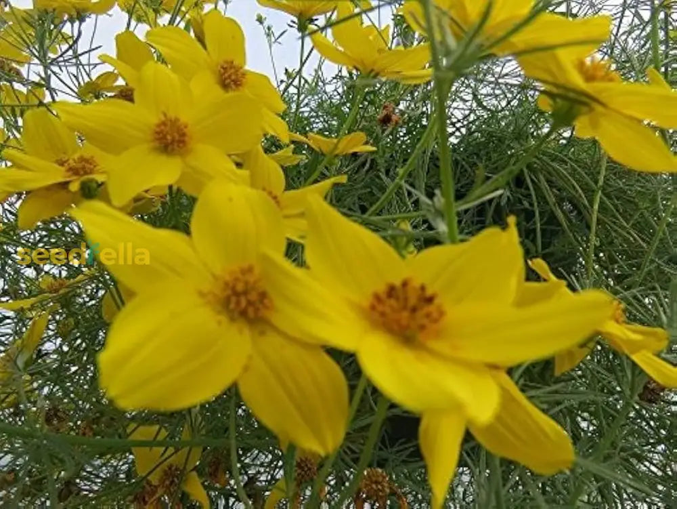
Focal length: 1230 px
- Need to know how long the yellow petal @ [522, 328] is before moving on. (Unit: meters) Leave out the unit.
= 0.023
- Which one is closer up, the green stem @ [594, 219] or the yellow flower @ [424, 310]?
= yellow flower
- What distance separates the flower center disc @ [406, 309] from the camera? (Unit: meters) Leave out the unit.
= 0.158
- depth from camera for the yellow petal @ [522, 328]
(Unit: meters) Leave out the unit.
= 0.151
